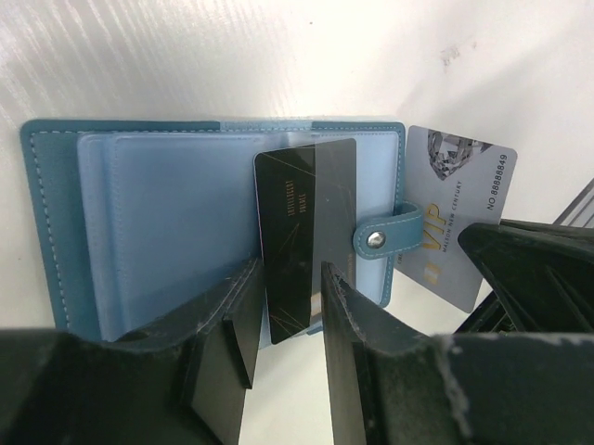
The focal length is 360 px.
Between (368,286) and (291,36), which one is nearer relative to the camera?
(291,36)

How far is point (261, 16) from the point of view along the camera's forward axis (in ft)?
0.440

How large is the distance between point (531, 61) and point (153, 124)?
0.268 metres

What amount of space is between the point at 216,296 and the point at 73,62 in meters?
0.080

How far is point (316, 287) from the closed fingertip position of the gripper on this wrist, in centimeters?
2.9

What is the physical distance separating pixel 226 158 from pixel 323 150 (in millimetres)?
43

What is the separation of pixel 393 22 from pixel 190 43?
4.04 inches

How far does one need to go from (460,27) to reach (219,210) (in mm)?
173

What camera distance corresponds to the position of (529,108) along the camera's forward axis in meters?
0.273

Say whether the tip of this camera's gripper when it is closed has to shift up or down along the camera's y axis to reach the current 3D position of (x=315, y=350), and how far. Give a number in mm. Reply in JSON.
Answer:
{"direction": "down", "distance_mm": 52}

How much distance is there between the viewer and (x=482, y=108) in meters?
0.236

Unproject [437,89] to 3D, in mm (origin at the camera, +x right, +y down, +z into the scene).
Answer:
(77, -77, 204)

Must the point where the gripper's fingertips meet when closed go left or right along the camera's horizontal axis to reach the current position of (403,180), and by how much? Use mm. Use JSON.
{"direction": "right", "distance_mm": 59}

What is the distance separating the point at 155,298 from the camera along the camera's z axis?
0.134 metres

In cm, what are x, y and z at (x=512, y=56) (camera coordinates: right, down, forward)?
(14.3, -11.5, 24.2)

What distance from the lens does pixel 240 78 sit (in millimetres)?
136

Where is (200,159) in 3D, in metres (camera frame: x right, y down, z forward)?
(-0.036, -0.024, 0.129)

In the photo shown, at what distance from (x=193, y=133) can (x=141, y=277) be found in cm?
5.5

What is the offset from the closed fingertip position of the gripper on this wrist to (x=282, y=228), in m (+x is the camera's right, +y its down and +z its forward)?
(-0.003, -0.015, 0.004)

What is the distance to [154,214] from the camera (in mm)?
125

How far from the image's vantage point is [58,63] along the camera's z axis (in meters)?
0.103

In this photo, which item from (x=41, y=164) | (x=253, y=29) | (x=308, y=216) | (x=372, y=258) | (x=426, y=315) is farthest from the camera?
(x=426, y=315)

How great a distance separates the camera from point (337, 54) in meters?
0.158

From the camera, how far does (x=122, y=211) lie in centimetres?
11.9

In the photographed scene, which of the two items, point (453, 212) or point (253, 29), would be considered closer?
point (253, 29)

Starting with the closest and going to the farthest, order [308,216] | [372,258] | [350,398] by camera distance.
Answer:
[350,398] < [308,216] < [372,258]

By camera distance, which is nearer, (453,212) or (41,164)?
(41,164)
